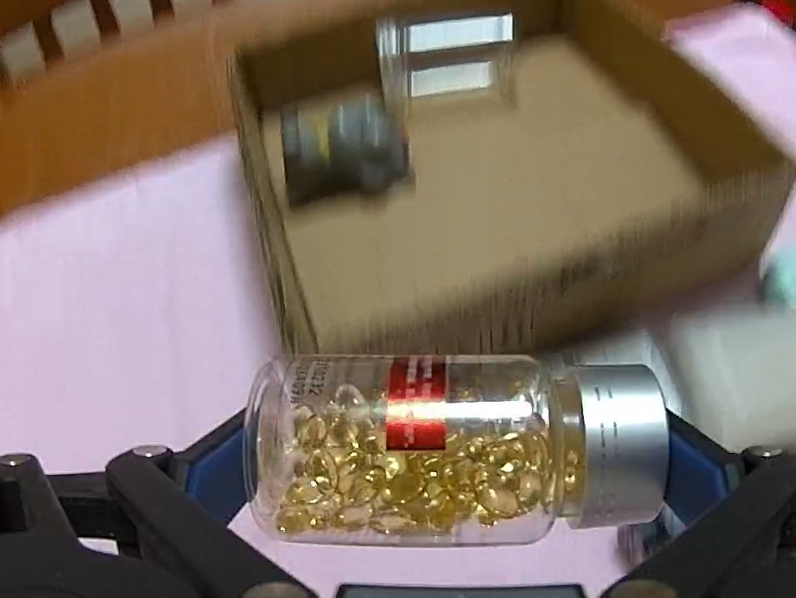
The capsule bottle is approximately 4.0 cm in width.
